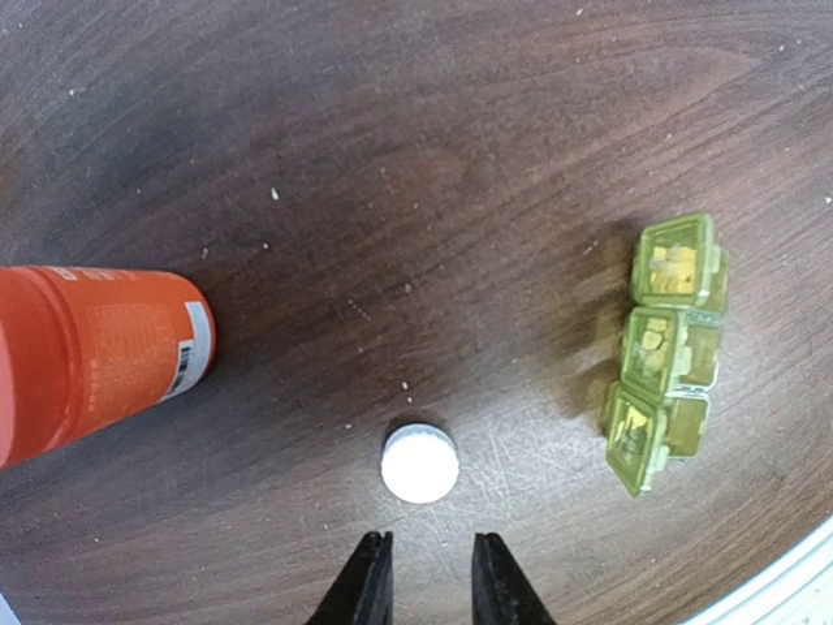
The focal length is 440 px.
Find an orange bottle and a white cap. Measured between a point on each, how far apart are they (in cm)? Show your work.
Orange bottle: at (102, 344), depth: about 9.7 cm
White cap: at (421, 465), depth: about 15.9 cm
Gap in the image plane: about 9.9 cm
Depth gap = 15.9 - 9.7 = 6.2 cm
Total distance = sqrt(gap in the image plane^2 + depth gap^2) = sqrt(9.9^2 + 6.2^2) = 11.7 cm
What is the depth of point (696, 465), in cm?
17.3
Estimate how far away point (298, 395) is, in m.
0.17
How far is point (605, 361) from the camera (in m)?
0.17
